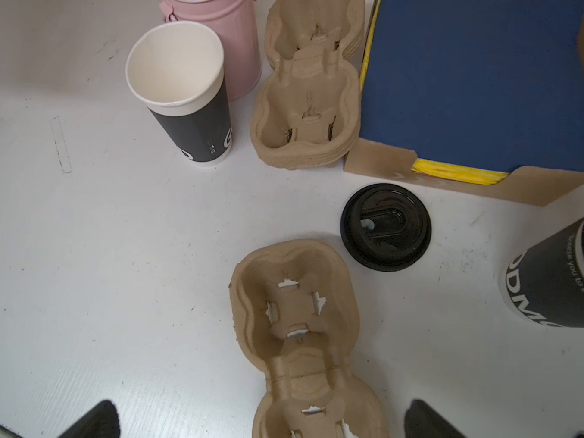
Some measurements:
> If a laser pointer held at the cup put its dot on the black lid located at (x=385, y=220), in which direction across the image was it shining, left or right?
right
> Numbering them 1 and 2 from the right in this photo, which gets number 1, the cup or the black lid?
the black lid
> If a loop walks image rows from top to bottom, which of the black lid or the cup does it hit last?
the black lid
